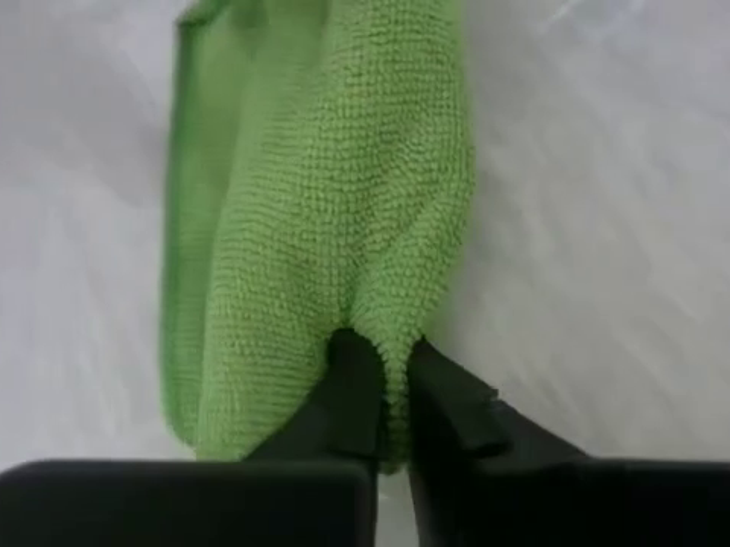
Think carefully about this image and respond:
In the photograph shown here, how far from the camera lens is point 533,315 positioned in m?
0.125

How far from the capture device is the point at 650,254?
0.398 ft

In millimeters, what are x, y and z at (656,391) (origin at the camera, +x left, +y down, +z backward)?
(-65, 27, -112)

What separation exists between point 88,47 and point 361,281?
7.77 inches

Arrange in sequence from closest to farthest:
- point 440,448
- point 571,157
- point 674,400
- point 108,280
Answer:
point 440,448 < point 674,400 < point 571,157 < point 108,280

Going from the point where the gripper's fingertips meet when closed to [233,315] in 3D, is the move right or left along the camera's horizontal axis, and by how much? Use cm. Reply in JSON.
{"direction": "left", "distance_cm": 3.6}

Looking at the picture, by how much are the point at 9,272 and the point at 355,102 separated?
0.163m

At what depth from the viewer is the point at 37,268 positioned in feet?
0.605

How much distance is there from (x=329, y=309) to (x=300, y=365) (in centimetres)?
1.4

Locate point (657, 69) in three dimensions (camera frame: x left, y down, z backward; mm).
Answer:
(-79, -55, -135)

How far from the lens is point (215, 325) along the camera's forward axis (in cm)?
11.3

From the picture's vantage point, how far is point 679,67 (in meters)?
0.134

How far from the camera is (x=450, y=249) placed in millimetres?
110

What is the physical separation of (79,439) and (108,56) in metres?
0.162

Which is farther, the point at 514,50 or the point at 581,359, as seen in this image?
the point at 514,50

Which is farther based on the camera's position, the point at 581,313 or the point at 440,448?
the point at 581,313

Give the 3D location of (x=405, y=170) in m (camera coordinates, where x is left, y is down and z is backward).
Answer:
(-0.009, -0.023, -0.112)

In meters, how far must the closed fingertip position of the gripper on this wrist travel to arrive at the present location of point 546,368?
0.040

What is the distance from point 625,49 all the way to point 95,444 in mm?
197

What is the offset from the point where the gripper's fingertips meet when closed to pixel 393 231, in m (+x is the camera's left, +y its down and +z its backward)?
(0.000, -0.030, -0.001)

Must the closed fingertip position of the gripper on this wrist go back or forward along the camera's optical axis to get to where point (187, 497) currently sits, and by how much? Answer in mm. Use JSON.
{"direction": "back", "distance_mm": 75}

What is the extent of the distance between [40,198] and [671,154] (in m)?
0.223

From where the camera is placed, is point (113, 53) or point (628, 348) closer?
point (628, 348)

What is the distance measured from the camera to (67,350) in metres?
0.167

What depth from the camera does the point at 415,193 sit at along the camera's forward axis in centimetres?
11.2

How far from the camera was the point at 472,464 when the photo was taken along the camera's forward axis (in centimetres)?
6.3

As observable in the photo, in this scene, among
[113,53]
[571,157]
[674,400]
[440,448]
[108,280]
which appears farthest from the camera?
[113,53]
